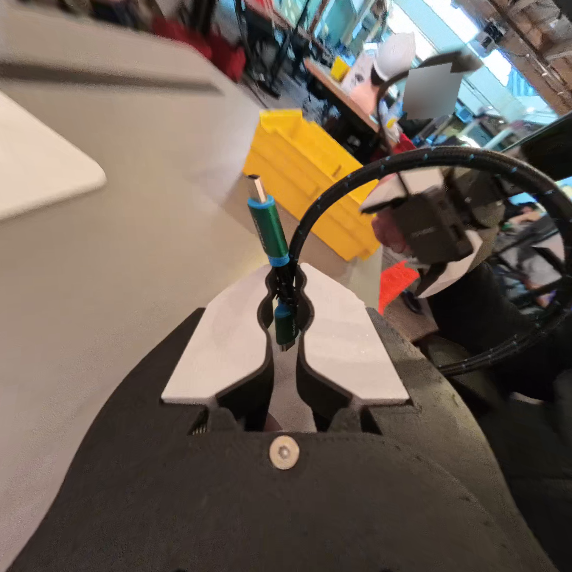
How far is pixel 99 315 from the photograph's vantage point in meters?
0.20

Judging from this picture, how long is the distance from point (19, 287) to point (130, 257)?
79 mm

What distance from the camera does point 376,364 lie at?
0.07m

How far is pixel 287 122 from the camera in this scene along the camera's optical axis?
0.49 m

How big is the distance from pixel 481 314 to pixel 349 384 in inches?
15.46

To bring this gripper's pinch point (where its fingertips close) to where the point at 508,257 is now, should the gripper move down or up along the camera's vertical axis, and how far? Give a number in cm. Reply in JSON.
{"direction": "up", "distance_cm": 22.6}

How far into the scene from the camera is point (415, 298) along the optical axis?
2260mm

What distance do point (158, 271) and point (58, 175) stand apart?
0.14 meters

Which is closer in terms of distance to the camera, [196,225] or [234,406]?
[234,406]

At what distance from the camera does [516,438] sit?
0.26 metres

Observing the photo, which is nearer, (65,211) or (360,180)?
(360,180)

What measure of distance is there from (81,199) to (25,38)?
0.31 m

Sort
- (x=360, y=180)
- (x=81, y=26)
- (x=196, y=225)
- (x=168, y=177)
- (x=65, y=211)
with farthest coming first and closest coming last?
1. (x=81, y=26)
2. (x=168, y=177)
3. (x=196, y=225)
4. (x=65, y=211)
5. (x=360, y=180)

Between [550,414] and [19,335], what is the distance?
1.614 ft

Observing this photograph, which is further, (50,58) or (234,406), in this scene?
(50,58)

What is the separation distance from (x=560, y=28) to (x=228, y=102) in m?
7.13

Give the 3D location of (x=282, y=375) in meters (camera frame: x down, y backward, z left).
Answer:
(0.096, -0.256, 0.004)

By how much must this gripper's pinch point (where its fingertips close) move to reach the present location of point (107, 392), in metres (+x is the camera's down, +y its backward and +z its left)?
(0.086, -0.029, 0.128)

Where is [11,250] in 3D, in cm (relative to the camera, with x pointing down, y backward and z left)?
(-2.8, -18.8, 21.5)

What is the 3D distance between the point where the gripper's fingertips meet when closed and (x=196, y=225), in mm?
215

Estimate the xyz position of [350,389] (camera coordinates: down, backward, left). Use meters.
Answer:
(0.028, -0.065, -0.017)

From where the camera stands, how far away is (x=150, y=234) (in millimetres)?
264

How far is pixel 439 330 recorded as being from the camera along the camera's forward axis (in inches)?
15.68

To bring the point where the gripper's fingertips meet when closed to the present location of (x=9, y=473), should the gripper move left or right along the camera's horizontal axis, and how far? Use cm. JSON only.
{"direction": "left", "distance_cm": 15.1}

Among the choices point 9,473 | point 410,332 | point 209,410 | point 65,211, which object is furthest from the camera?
point 410,332

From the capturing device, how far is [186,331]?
8.3 centimetres

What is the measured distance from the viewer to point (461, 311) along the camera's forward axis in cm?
35.8
